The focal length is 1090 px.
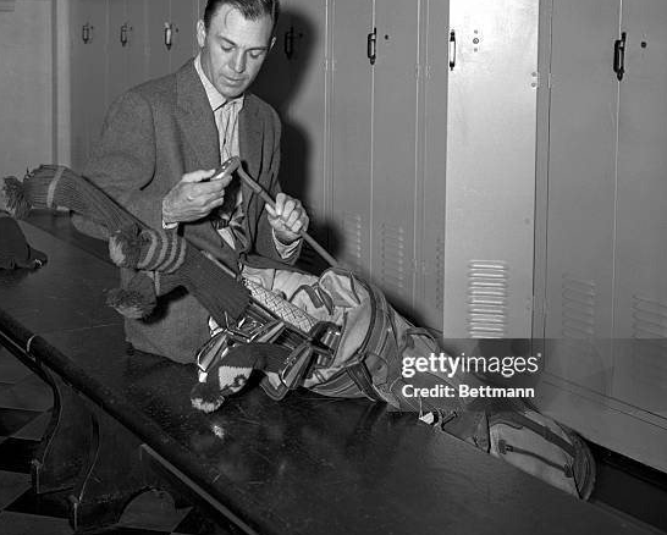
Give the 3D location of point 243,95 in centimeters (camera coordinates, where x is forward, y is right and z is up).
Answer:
(280, -23, 44)

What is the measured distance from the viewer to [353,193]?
498cm

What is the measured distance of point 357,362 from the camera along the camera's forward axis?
2324 mm

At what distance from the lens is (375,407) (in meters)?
2.33

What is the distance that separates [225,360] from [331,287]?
384 mm

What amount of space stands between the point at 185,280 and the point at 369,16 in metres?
2.65

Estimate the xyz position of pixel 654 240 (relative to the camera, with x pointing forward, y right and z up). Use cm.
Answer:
(366, 107, 9)

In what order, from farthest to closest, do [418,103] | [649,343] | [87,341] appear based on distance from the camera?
[418,103] > [649,343] > [87,341]

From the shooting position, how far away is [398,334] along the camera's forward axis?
243cm

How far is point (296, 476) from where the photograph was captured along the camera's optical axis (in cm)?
197

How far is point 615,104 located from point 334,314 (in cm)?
171

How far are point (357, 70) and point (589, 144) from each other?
1.33m

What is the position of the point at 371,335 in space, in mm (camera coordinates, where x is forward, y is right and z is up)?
(2348, 83, -146)

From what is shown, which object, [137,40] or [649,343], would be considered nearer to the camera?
[649,343]

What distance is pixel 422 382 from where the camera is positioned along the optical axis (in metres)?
2.35

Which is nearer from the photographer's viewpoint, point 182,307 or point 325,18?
point 182,307

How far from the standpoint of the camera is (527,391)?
13.3 ft

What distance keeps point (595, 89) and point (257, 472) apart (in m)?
2.36

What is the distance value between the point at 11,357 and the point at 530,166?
2419mm

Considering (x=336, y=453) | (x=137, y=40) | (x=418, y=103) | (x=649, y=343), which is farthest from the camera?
(x=137, y=40)

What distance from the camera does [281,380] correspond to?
2.33 meters

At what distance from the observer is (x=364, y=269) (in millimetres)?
4990
